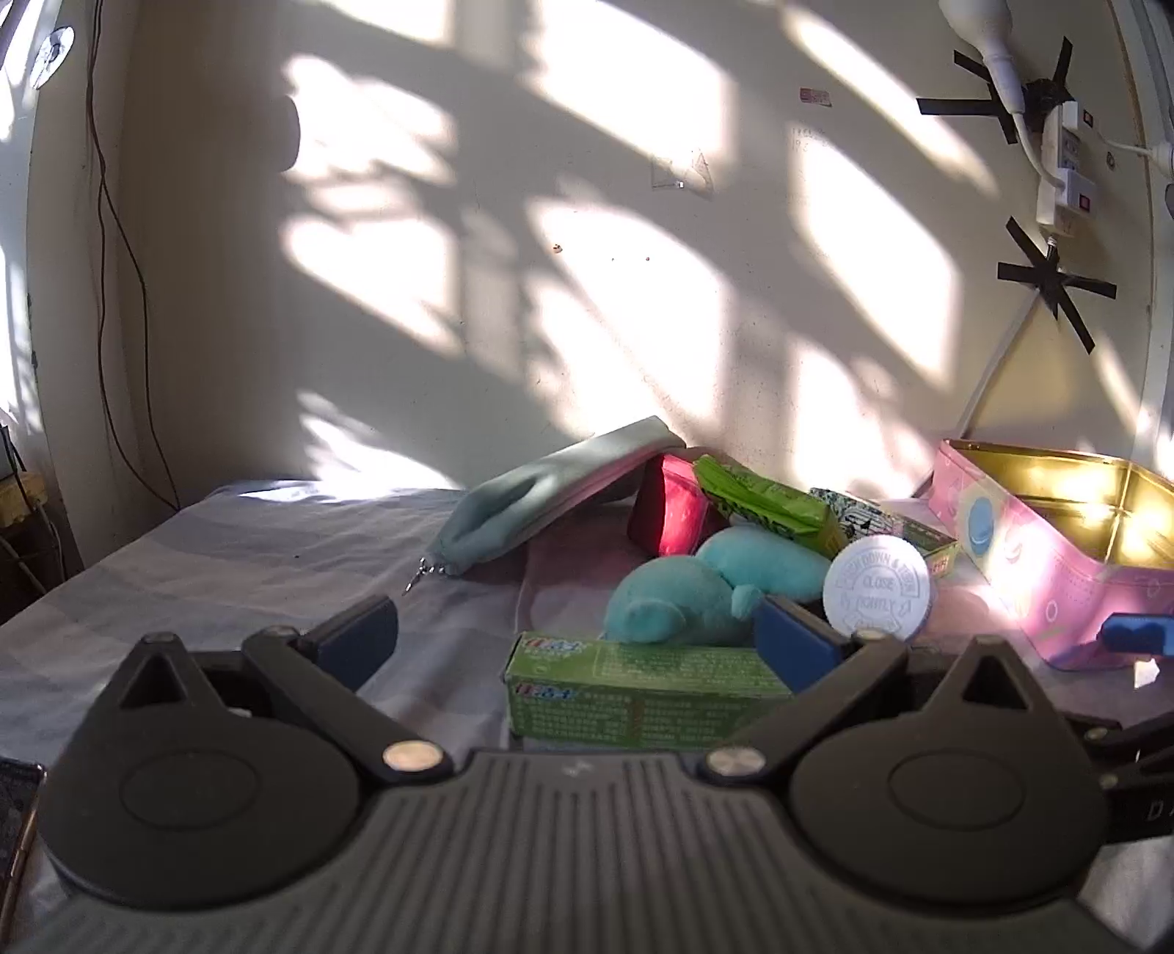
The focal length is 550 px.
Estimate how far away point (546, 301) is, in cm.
46.5
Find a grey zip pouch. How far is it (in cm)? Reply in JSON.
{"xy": [544, 492], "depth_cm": 32.6}
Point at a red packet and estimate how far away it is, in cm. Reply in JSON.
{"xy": [672, 514], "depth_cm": 37.1}
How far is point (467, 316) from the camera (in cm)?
47.4
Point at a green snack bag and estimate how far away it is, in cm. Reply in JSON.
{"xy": [764, 500], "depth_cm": 25.9}
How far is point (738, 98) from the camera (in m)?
0.386
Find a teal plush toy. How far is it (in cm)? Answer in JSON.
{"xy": [690, 602], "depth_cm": 23.6}
